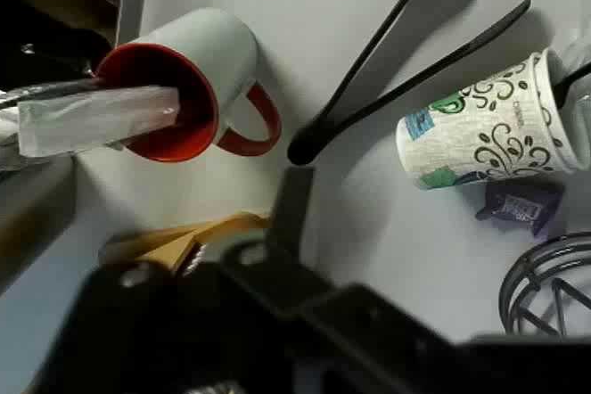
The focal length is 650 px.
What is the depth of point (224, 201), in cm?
60.5
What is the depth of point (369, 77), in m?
0.526
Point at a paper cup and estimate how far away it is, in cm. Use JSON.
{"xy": [483, 135], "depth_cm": 45.2}
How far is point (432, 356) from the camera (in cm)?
8.4
